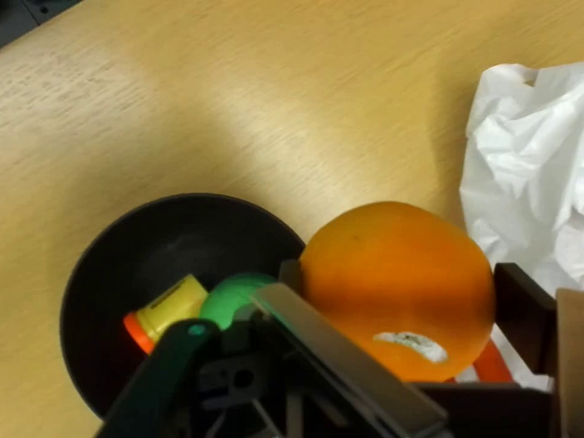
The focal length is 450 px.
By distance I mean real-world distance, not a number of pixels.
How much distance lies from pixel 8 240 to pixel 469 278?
1.118ft

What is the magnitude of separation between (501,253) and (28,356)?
367 millimetres

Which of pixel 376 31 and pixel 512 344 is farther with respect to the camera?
pixel 376 31

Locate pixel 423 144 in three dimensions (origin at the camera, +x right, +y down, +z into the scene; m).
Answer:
(0.115, -0.065, 0.385)

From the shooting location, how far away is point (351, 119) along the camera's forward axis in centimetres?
37.6

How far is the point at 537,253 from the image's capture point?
295 mm

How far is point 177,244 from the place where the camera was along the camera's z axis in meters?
0.357

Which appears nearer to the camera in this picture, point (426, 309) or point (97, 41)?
point (426, 309)

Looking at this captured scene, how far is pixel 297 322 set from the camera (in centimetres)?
10.6

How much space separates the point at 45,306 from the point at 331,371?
33.4 cm

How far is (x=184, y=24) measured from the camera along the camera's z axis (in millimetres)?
356

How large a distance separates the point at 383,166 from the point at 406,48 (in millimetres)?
103

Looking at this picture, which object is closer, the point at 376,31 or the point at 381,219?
the point at 381,219

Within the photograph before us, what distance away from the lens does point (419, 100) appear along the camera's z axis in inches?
15.04

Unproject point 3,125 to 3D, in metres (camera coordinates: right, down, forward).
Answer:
(-0.213, -0.069, 0.344)

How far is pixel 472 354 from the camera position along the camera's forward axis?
0.468 feet

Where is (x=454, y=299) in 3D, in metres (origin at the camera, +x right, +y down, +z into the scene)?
(0.051, 0.026, 0.139)

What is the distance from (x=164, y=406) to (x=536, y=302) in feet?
0.352

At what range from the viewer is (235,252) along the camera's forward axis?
366mm

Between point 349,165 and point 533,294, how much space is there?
0.838ft

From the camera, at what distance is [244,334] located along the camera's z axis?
0.385 ft
